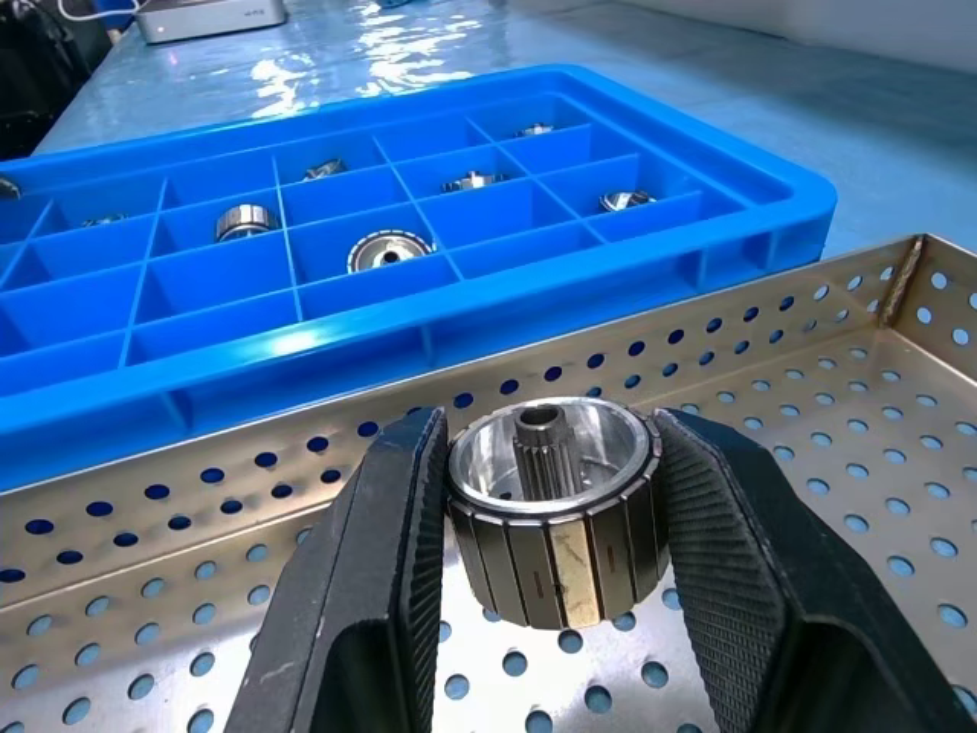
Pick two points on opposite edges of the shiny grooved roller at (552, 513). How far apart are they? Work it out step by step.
Real span ≈ 2.9 cm
Edges: (454, 519), (661, 508)
Span in the image = √((661 − 454)² + (519 − 508)²) = 207 px
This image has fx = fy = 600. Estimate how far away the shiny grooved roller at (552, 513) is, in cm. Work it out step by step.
Depth = focal length × real span ÷ span in the image = 600 × 2.9 ÷ 207 = 8.4 cm
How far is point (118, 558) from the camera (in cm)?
17.5
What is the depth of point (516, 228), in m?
0.285
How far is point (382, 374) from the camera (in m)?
0.178
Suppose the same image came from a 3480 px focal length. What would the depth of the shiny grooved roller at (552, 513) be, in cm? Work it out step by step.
Depth = focal length × real span ÷ span in the image = 3480 × 2.9 ÷ 207 = 48.8 cm
